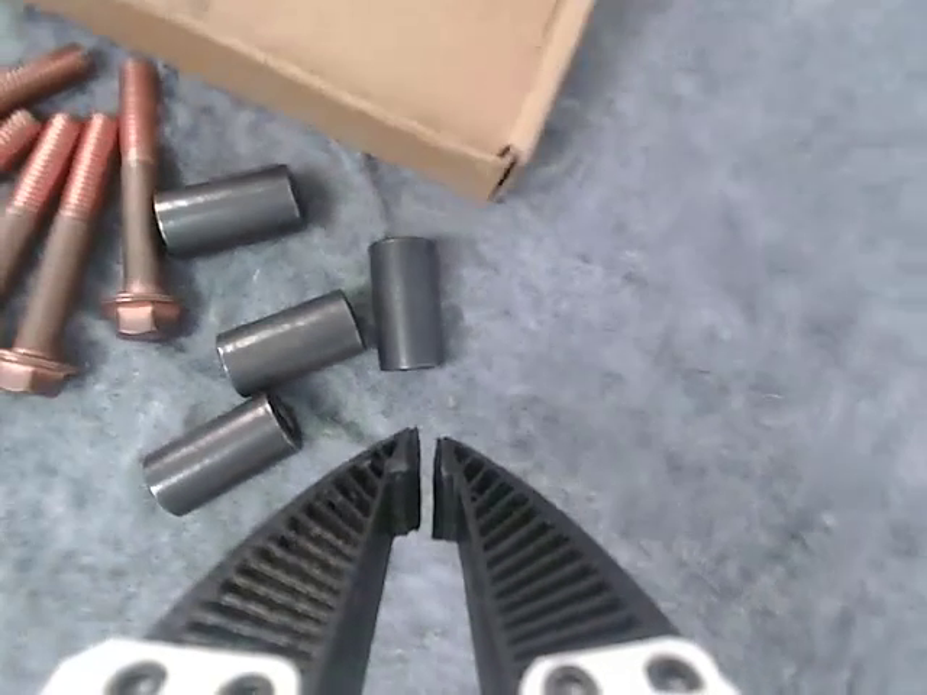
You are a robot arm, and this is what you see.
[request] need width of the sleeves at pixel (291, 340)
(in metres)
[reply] 0.017 m
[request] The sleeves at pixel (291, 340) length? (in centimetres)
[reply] 3.5 cm
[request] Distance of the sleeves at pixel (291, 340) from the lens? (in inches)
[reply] 6.5 in
